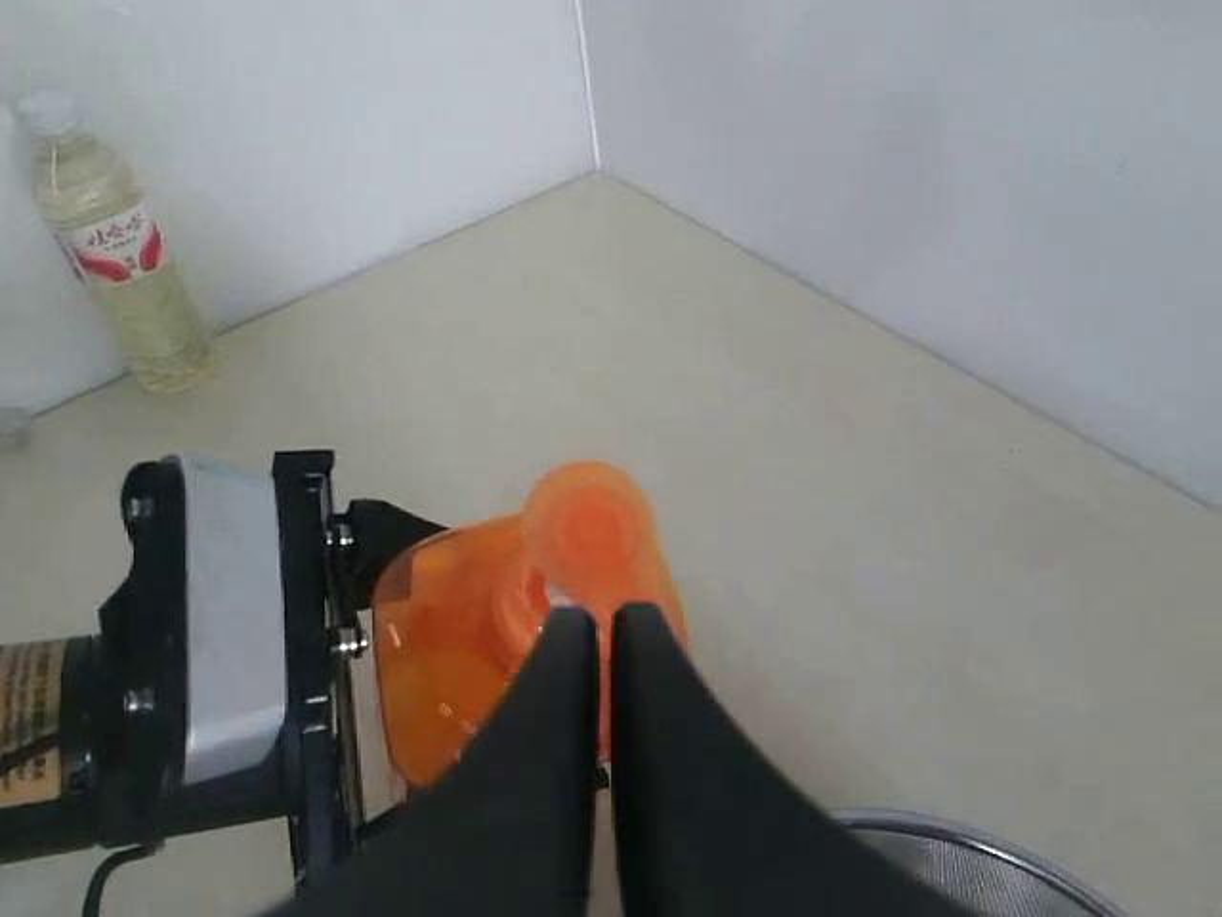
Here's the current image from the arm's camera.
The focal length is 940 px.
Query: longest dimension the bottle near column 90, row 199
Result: It comes to about 23.4 centimetres.
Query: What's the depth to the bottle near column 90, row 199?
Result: The depth is 63.1 centimetres.
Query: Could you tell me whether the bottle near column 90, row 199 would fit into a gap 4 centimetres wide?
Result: nope
